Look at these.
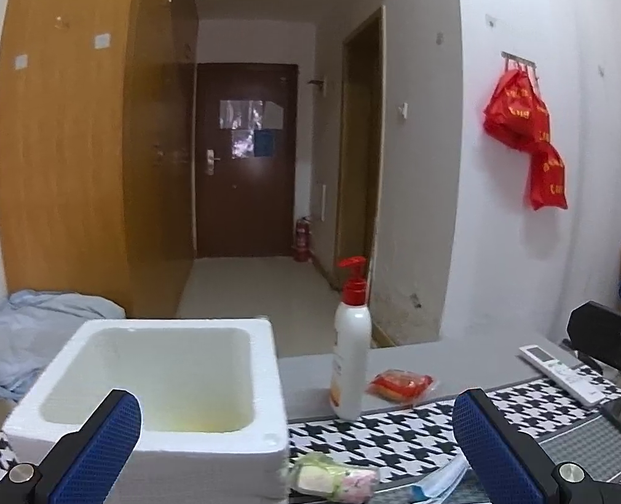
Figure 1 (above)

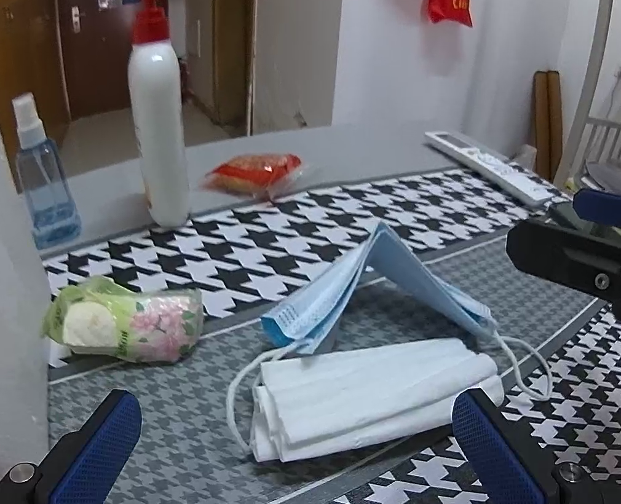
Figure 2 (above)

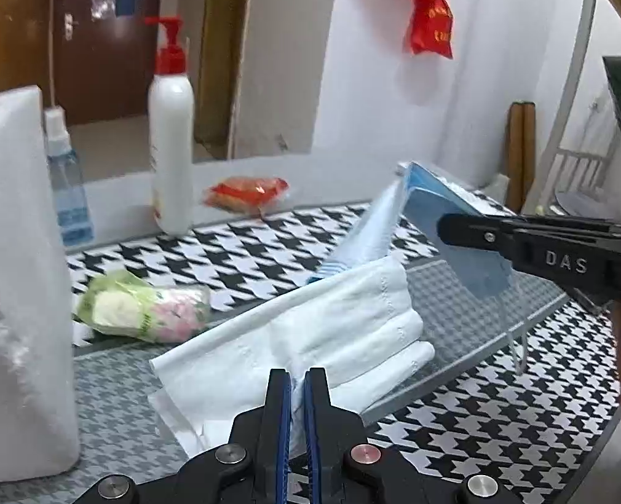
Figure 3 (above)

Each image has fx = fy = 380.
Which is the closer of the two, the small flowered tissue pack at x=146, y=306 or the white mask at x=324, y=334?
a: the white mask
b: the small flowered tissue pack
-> a
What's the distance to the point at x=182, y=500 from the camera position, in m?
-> 0.06 m
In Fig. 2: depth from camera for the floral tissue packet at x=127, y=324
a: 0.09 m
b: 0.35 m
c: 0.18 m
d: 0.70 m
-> c
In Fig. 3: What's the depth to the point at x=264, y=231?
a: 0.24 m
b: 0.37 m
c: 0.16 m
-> b
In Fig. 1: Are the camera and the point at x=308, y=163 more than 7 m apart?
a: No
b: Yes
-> a
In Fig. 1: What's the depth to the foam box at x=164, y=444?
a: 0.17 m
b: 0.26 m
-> a
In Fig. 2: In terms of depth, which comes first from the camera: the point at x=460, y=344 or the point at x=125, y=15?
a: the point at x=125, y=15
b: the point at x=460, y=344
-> b
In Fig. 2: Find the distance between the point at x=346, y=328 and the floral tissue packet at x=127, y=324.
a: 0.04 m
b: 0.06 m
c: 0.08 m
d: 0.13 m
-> d
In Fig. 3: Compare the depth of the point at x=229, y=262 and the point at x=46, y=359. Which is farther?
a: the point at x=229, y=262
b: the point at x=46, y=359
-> a
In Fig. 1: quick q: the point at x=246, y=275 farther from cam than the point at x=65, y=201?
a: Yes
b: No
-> a
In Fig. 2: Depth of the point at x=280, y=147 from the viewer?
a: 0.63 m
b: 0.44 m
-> b
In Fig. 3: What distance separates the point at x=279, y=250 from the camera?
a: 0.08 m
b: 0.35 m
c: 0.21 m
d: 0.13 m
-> b
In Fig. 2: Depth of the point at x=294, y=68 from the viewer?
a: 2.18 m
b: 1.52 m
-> b
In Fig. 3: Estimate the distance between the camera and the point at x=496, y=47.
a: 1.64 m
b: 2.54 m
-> a
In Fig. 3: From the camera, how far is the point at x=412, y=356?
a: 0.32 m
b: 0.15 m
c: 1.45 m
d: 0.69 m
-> b
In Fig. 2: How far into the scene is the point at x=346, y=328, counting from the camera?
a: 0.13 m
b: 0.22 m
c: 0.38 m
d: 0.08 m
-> b
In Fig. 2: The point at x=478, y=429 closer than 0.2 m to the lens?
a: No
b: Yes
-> b
